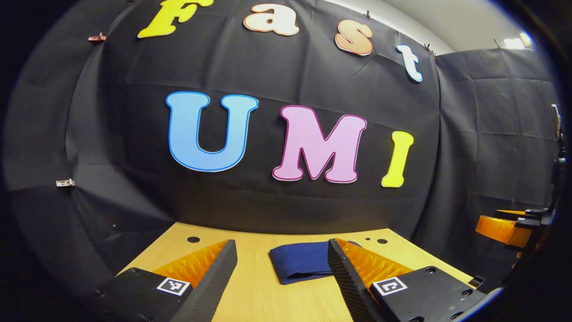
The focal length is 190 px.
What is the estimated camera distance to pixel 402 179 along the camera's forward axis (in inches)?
36.16

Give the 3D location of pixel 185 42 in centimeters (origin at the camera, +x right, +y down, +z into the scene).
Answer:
(-47.1, -62.6, 62.4)

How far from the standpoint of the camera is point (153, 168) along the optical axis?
71.2cm

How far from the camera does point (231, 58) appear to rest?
2.250 ft

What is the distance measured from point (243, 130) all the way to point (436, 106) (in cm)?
118.3

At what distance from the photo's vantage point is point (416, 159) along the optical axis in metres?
0.913

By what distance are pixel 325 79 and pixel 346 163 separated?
452 mm

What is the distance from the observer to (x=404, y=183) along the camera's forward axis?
92.6 cm

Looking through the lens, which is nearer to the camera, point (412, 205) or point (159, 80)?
point (159, 80)

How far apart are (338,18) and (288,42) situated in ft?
1.256

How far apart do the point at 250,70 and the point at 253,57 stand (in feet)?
0.245

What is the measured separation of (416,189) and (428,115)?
524 millimetres

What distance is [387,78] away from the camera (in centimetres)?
81.7

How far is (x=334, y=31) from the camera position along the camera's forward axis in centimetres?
73.3

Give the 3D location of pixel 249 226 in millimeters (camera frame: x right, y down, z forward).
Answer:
(-172, 357, 843)

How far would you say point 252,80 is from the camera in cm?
72.0

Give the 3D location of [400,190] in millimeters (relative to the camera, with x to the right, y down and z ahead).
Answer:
(652, 196, 930)

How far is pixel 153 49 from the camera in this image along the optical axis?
59.9 centimetres

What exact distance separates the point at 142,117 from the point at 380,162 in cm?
118.2
